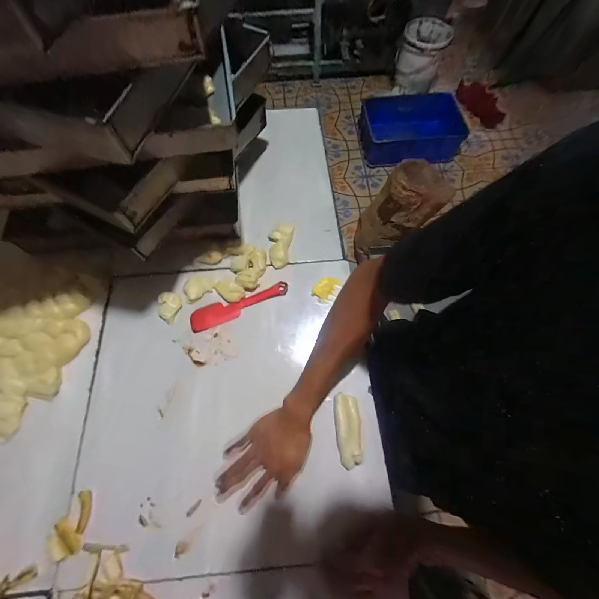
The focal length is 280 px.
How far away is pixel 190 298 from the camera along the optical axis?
551 mm

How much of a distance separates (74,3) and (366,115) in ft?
6.340

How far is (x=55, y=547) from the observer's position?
40.1 centimetres

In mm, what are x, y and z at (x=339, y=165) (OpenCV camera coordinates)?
(269, -894, 1854)

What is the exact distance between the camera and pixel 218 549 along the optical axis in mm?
403

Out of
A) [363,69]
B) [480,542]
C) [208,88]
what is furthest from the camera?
[363,69]

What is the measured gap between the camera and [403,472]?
0.432 meters

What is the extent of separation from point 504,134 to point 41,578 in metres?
2.750

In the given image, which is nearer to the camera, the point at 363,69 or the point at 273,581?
the point at 273,581

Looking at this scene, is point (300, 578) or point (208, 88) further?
point (208, 88)

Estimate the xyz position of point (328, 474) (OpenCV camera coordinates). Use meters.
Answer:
(0.046, 0.272, 0.432)

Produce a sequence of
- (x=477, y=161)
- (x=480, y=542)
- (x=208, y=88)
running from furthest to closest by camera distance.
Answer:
(x=477, y=161), (x=208, y=88), (x=480, y=542)

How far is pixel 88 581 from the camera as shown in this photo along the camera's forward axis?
0.379 meters

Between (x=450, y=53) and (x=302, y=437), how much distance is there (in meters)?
2.709

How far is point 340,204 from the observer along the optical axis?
1.688 meters

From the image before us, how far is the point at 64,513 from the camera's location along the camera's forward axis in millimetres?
418

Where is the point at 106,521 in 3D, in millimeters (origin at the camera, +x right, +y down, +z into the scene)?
(-286, 329, 412)

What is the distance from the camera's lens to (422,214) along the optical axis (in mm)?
1197

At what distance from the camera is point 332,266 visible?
586 mm

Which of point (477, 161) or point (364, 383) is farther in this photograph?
point (477, 161)

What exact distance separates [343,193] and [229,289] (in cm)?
140.8

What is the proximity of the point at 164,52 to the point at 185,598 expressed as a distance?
0.686m

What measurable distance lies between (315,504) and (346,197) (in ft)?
5.358
